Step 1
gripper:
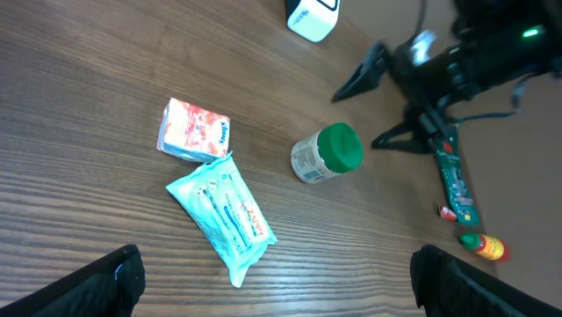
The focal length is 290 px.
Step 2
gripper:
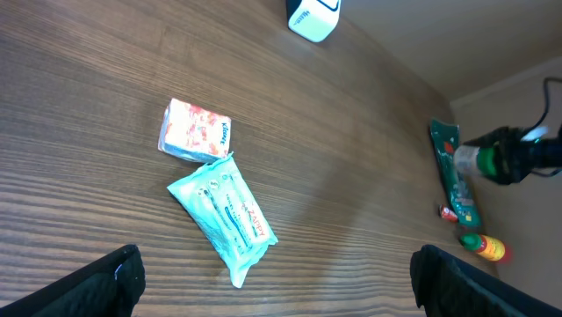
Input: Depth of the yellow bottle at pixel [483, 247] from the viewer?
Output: ~65.5 cm
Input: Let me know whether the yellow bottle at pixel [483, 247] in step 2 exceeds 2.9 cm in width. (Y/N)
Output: Y
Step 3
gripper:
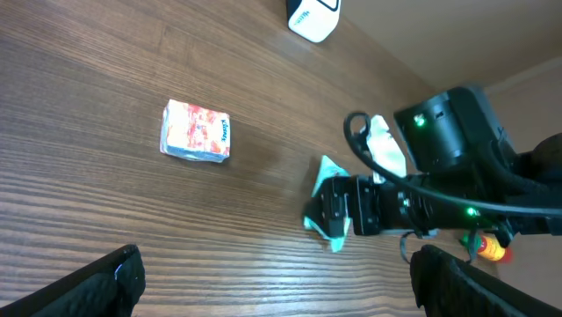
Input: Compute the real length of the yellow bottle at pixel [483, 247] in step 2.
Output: ~11.4 cm
